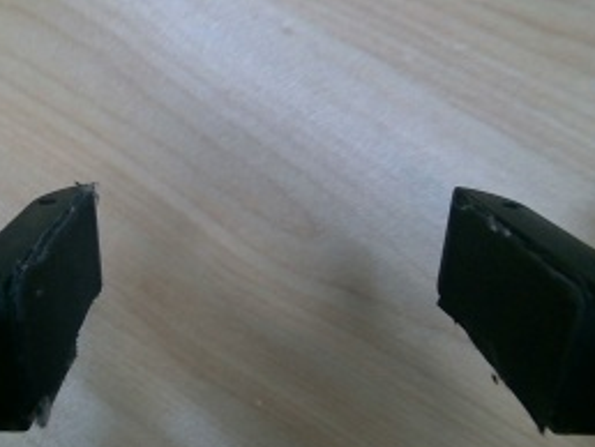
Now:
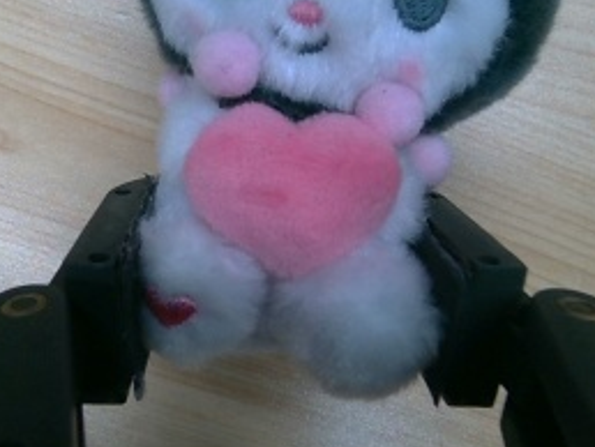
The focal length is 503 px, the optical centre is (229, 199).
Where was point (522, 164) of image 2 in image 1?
out of view
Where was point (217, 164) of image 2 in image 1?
out of view
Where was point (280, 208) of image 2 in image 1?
out of view
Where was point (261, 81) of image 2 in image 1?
out of view
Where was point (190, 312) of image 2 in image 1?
moved
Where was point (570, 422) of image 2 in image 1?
on the gripper
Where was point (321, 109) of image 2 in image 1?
out of view
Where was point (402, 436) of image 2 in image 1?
out of view
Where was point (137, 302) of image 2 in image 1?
on the gripper
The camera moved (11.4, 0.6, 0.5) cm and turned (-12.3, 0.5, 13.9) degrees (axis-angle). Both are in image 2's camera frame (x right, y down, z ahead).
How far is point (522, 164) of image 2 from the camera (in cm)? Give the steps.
Match in image 1: out of view, so can't triangulate
Estimated depth ≈ 12.3 cm
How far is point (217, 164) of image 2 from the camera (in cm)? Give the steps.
Match in image 1: out of view, so can't triangulate
Estimated depth ≈ 6.4 cm
